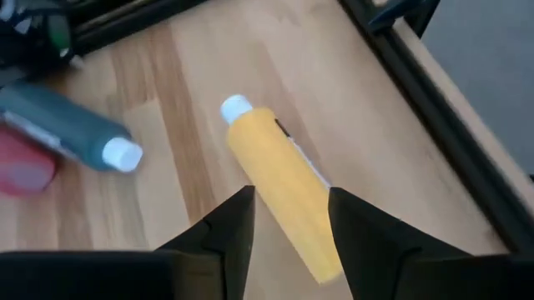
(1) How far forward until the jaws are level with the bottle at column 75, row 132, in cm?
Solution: 14.0 cm
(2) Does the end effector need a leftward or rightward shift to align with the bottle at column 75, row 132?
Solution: Left
